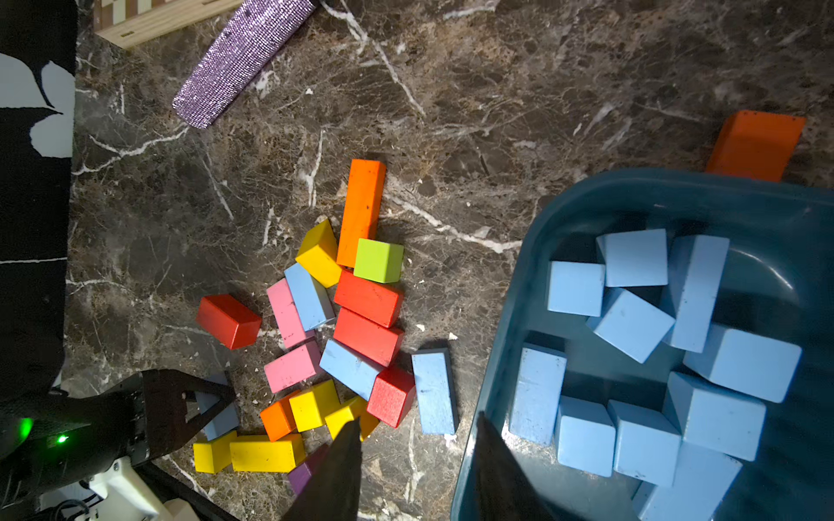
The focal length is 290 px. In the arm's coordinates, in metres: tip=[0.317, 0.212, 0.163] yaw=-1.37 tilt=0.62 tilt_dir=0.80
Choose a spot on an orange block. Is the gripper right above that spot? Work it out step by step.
Orange block: pixel (366, 179)
Going straight down, the gripper lands at: (484, 342)
Error right in the image ≈ -0.098 m
Error up in the image ≈ 0.127 m
Image right, in the arm's axes = (cos(yaw), sin(yaw)) = (cos(-1.37), sin(-1.37)) = (0.199, -0.980)
Image up, in the arm's axes = (-sin(yaw), cos(yaw)) = (0.980, 0.199)
Move = error right · image right + error up · image up = -0.098 · (0.199, -0.980) + 0.127 · (0.980, 0.199) = (0.105, 0.121) m
Target = tip + move = (0.317, 0.212) + (0.105, 0.121) = (0.422, 0.333) m
Distance to move = √(0.105² + 0.121²) = 0.160 m
Lined up (within 0.02 m)? 0.160 ≥ 0.02, so no
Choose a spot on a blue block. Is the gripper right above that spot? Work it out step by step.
Blue block: pixel (543, 364)
Going straight down, the gripper lands at: (484, 342)
Error right in the image ≈ 0.042 m
Error up in the image ≈ -0.008 m
Image right, in the arm's axes = (cos(yaw), sin(yaw)) = (cos(-1.37), sin(-1.37)) = (0.199, -0.980)
Image up, in the arm's axes = (-sin(yaw), cos(yaw)) = (0.980, 0.199)
Move = error right · image right + error up · image up = 0.042 · (0.199, -0.980) + (-0.008) · (0.980, 0.199) = (0.001, -0.043) m
Target = tip + move = (0.317, 0.212) + (0.001, -0.043) = (0.318, 0.169) m
Distance to move = √(0.001² + (-0.043)²) = 0.043 m
Lined up (within 0.02 m)? 0.043 ≥ 0.02, so no
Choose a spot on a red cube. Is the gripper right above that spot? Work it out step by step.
Red cube: pixel (392, 395)
Going straight down, the gripper lands at: (484, 342)
Error right in the image ≈ -0.068 m
Error up in the image ≈ -0.039 m
Image right, in the arm's axes = (cos(yaw), sin(yaw)) = (cos(-1.37), sin(-1.37)) = (0.199, -0.980)
Image up, in the arm's axes = (-sin(yaw), cos(yaw)) = (0.980, 0.199)
Move = error right · image right + error up · image up = -0.068 · (0.199, -0.980) + (-0.039) · (0.980, 0.199) = (-0.052, 0.059) m
Target = tip + move = (0.317, 0.212) + (-0.052, 0.059) = (0.265, 0.271) m
Distance to move = √((-0.052)² + 0.059²) = 0.079 m
Lined up (within 0.02 m)? 0.079 ≥ 0.02, so no
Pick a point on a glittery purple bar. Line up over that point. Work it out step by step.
Glittery purple bar: pixel (265, 22)
Going straight down, the gripper lands at: (484, 342)
Error right in the image ≈ -0.189 m
Error up in the image ≈ 0.265 m
Image right, in the arm's axes = (cos(yaw), sin(yaw)) = (cos(-1.37), sin(-1.37)) = (0.199, -0.980)
Image up, in the arm's axes = (-sin(yaw), cos(yaw)) = (0.980, 0.199)
Move = error right · image right + error up · image up = -0.189 · (0.199, -0.980) + 0.265 · (0.980, 0.199) = (0.222, 0.238) m
Target = tip + move = (0.317, 0.212) + (0.222, 0.238) = (0.539, 0.450) m
Distance to move = √(0.222² + 0.238²) = 0.325 m
Lined up before moving (within 0.02 m)? 0.325 ≥ 0.02, so no
